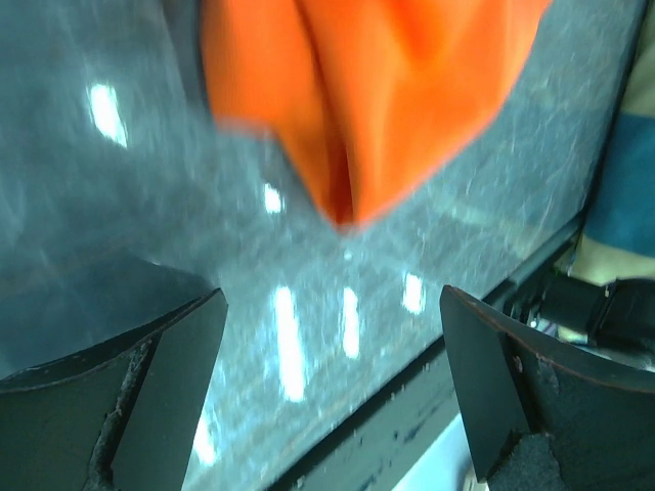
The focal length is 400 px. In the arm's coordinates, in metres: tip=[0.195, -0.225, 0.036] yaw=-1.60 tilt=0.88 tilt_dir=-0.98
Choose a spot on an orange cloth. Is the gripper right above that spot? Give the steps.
Orange cloth: pixel (308, 74)
Where the gripper would land: (275, 269)
Offset right in the picture ≈ 0.002 m
Offset up in the picture ≈ 0.077 m
Picture right, in the arm's axes = (cos(yaw), sin(yaw)) = (cos(-1.60), sin(-1.60)) = (-0.029, -1.000)
Picture up, in the arm's axes = (-sin(yaw), cos(yaw)) = (1.000, -0.029)
Move = offset right × picture right + offset up × picture up = 0.002 × (-0.029, -1.000) + 0.077 × (1.000, -0.029) = (0.077, -0.004) m
Target = tip + move = (0.195, -0.225) + (0.077, -0.004) = (0.272, -0.229) m
Length of the move = √(0.077² + (-0.004)²) = 0.077 m
Lined up (within 0.02 m)? 0.077 ≥ 0.02, so no
